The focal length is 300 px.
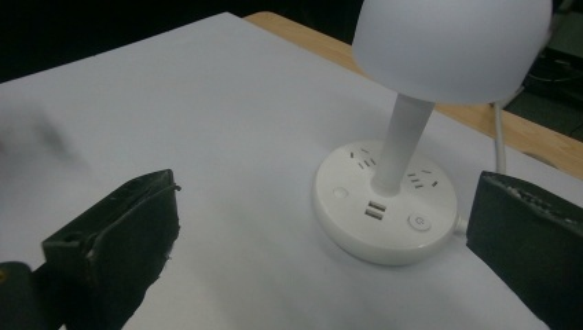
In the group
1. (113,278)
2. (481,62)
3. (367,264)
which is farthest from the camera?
(367,264)

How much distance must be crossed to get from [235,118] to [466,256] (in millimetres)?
268

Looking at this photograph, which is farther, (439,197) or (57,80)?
(57,80)

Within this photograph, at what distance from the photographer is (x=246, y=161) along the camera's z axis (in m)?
0.306

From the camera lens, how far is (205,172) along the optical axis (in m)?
0.296

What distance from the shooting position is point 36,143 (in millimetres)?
321

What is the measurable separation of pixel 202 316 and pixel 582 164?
16.65 inches

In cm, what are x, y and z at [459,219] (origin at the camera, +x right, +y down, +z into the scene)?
(13.3, 4.3, 23.4)

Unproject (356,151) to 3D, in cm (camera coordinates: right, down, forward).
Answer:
(6.0, -1.2, 27.4)

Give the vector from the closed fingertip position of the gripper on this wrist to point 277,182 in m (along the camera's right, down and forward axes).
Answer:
(-0.022, 0.010, 0.176)

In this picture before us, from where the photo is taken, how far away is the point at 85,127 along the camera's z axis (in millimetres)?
341

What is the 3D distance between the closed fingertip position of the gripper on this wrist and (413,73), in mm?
76

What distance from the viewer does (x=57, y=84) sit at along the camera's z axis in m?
0.398

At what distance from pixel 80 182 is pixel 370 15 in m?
0.294

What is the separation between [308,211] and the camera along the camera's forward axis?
266mm

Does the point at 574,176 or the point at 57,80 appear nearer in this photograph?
the point at 574,176

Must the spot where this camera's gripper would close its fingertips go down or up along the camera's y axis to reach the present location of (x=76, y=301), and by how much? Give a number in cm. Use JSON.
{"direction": "down", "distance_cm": 2.0}

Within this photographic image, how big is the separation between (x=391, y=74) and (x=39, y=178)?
13.09 inches

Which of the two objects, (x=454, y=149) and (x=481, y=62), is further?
(x=454, y=149)

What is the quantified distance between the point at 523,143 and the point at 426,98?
302mm

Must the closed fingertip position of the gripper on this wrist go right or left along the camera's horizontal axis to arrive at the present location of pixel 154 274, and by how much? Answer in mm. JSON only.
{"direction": "left", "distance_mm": 43}

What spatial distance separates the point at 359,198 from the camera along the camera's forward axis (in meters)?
0.239

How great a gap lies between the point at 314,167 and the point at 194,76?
0.231 m

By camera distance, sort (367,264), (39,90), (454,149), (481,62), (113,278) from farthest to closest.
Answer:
(39,90) → (454,149) → (367,264) → (481,62) → (113,278)

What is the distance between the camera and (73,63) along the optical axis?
0.434 metres

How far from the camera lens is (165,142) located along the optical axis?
325 mm

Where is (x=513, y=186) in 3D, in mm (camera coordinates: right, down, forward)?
(57, 6, 75)
